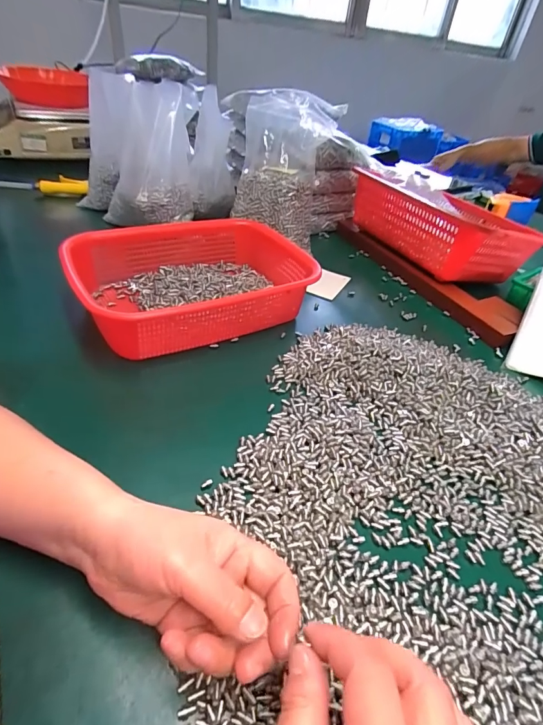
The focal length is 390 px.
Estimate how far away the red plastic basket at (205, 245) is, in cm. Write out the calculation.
Opposite edges: (74, 295), (320, 268)
Actual size ~ 31.7 cm
Apparent size = sqrt((320 - 74)**2 + (295 - 268)**2) = 247 px
Depth = focal length * actual size / apparent size = 390 * 31.7 / 247 = 50.1 cm
